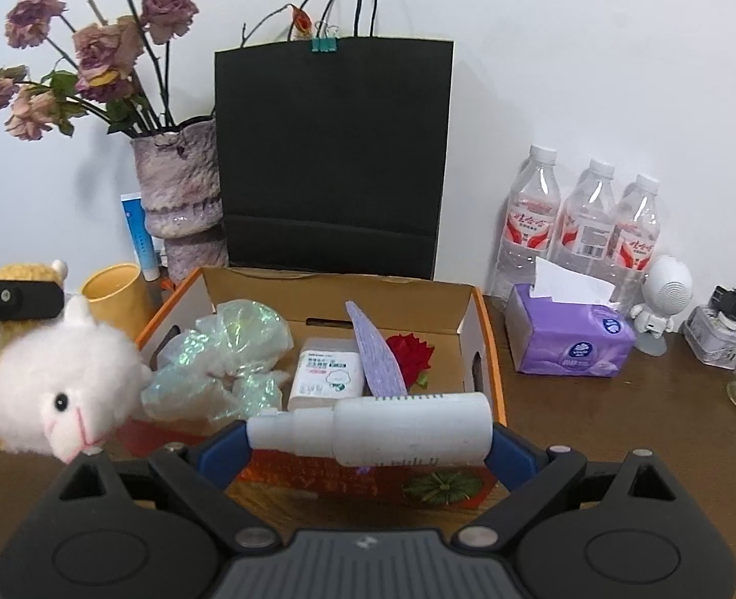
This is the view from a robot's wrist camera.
Q1. Compare point x=433, y=500 with the purple tissue pack at x=567, y=335: which one is closer to the camera?
A1. point x=433, y=500

Q2. Point x=302, y=272 or the white spray bottle at x=383, y=427, farther from camera?
A2. point x=302, y=272

Q3. Estimate the camera's range to the white figurine at x=666, y=294. Report lengths in metres. Leave out the unit.
A3. 0.385

Q4. Relative to the black paper bag at x=335, y=156, how far back does point x=129, y=270 sit? Report lengths in metres. Leave out the unit.
A4. 0.081

Q5. distance from camera to the white packet at x=327, y=376? Report lengths in metres. Leave out the unit.
A5. 0.326

Q6. What's the straight distance from the purple tissue pack at x=567, y=335 over to the white spray bottle at x=383, y=427? Report lengths in metres. Leave out the unit.
A6. 0.311

